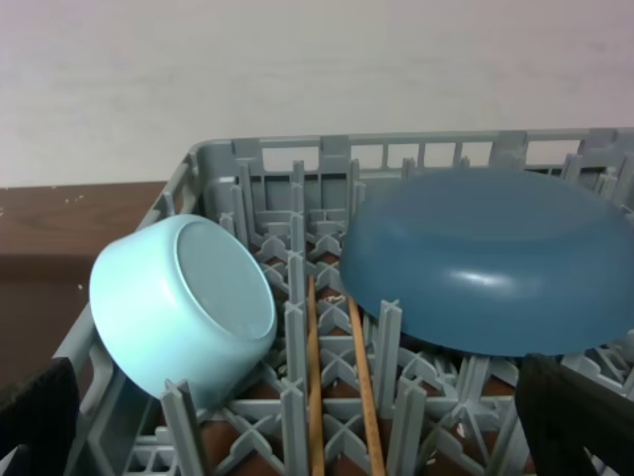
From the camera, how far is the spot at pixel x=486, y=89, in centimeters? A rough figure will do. 58 cm
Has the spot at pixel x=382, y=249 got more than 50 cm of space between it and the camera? no
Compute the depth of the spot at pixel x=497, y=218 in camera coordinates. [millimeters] 269 mm
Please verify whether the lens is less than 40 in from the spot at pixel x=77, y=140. yes
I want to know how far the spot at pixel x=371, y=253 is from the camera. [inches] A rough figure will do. 11 in
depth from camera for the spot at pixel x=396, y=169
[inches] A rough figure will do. 19 in
